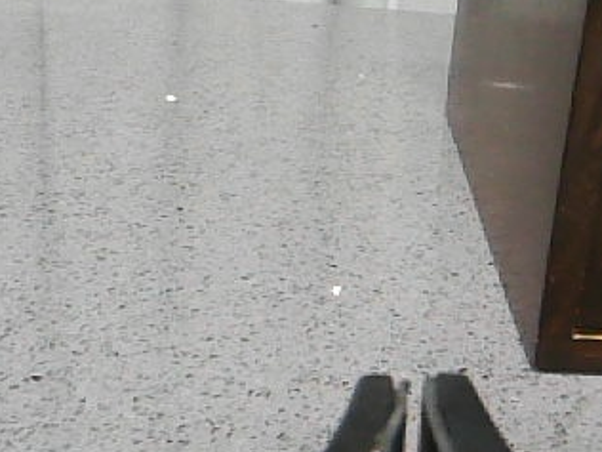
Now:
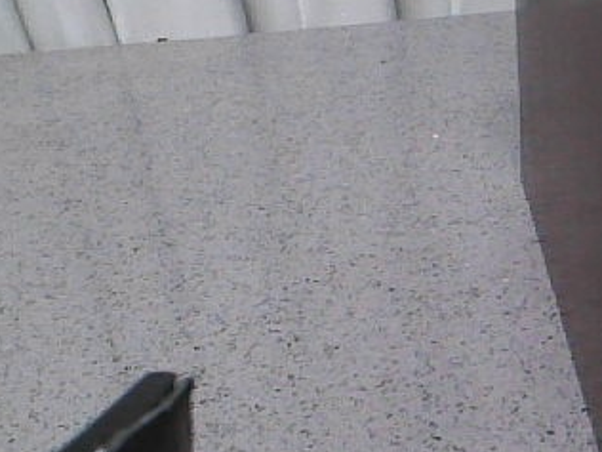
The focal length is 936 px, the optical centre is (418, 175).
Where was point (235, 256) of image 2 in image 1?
[136, 126]
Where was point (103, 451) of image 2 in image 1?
on the gripper
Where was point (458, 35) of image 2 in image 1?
[392, 21]
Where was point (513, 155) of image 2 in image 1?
[438, 98]
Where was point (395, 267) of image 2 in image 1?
[306, 153]
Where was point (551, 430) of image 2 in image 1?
[457, 275]
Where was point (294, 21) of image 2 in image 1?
out of view
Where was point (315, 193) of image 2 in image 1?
[230, 97]
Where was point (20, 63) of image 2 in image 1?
out of view
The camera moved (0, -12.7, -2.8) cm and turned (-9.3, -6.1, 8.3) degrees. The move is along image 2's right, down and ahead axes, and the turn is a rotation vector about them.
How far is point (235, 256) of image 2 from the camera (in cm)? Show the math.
Match in image 1: (136, 126)
Lens distortion: small
Without the rotation = (136, 126) rotated by (9.3, 6.1, -8.3) degrees = (222, 9)
Shift in y = 9 - 256 = -247 px
Pixels from centre = 9 - 175 = -166 px
Depth = (focal length * move down - pixels from centre * move ahead) / shift = (936 * (-12.7) - (-166) * (-2.8)) / (-247) = (-11887.2 - 464.8) / (-247) = -12352 / (-247) = 50.0 cm
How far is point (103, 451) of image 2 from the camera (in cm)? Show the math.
Match in image 1: it moves with the camera, so can't triangulate
Estimated depth ~ 8.9 cm
